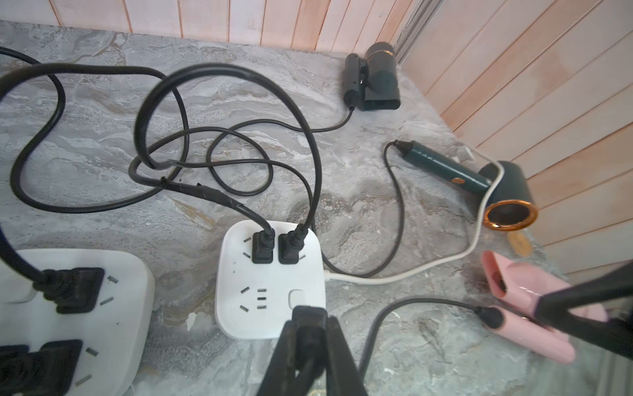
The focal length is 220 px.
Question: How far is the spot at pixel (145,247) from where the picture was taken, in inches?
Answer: 7.8 inches

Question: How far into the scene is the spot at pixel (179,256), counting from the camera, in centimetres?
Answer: 20.6 centimetres

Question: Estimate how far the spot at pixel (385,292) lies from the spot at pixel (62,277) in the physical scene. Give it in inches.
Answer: 11.0 inches

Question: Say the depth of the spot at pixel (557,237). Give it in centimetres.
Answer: 47.9 centimetres

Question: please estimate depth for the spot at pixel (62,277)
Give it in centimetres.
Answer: 12.3 centimetres

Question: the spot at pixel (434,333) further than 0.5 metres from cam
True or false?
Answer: False

